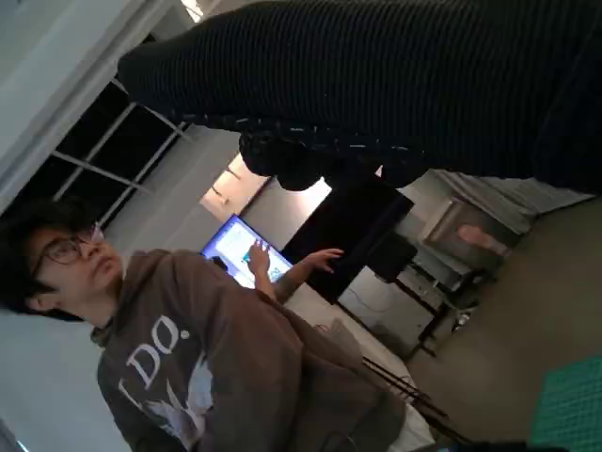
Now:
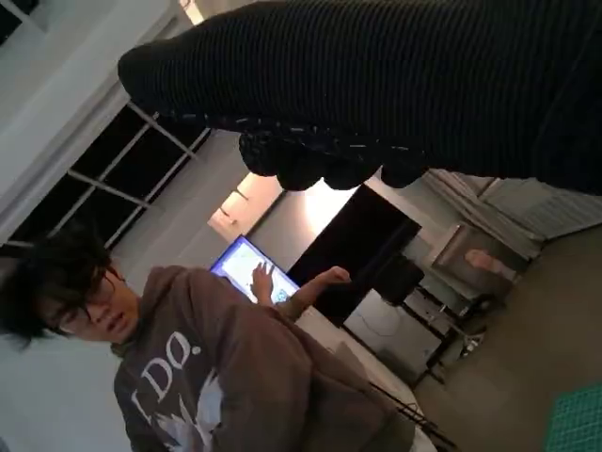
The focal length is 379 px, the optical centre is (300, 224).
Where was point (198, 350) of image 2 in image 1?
[187, 334]
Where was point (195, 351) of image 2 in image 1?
[183, 335]
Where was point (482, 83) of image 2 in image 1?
on the gripper
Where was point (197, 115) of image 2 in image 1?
on the gripper
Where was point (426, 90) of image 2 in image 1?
on the gripper
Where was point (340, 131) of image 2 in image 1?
on the gripper
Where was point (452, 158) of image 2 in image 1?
on the gripper
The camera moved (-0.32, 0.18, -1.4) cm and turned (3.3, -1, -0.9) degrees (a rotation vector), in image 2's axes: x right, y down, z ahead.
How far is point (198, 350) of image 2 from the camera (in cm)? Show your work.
In image 1: (187, 334)
Lens distortion: small
Corrected for the turn = (187, 334) rotated by (-3.3, 1, 0.9) degrees = (190, 356)
Shift in x = 190 - 198 = -8 px, too small to triangulate
Estimated depth ≈ 67.7 cm
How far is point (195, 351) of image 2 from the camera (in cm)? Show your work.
In image 1: (183, 335)
Lens distortion: small
Corrected for the turn = (183, 335) rotated by (-3.3, 1, 0.9) degrees = (186, 357)
Shift in x = 186 - 195 = -9 px, too small to triangulate
Estimated depth ≈ 68.0 cm
